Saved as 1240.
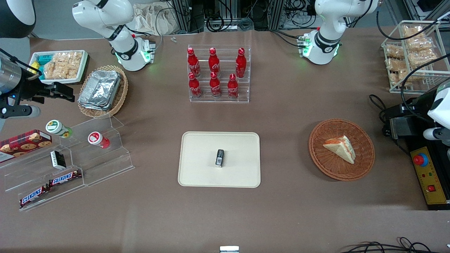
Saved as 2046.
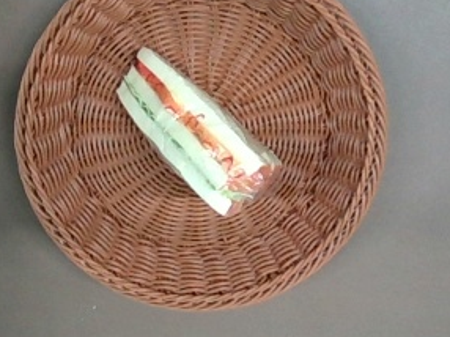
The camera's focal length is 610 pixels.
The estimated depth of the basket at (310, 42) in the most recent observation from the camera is 0.497 metres.
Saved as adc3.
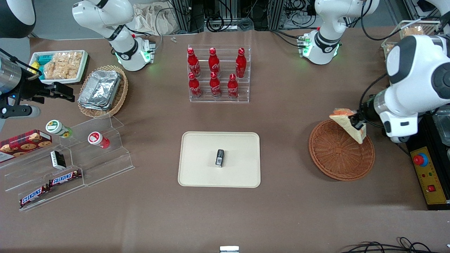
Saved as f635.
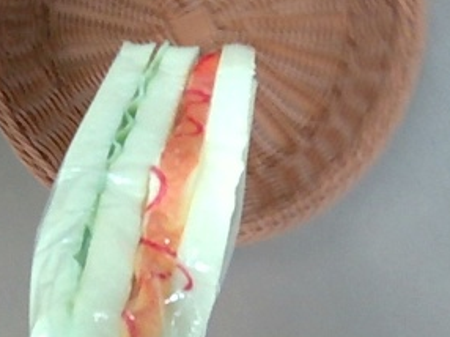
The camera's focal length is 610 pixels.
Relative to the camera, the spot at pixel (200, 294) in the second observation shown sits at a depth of 0.525 metres.
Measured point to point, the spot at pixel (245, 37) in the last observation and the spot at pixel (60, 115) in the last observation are 0.148 metres apart.
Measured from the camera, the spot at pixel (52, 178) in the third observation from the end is 0.499 metres away.
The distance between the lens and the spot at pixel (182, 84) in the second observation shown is 0.451 metres.
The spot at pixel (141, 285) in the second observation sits 0.518 metres from the camera.
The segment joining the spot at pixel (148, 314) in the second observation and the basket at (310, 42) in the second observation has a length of 0.293 metres.
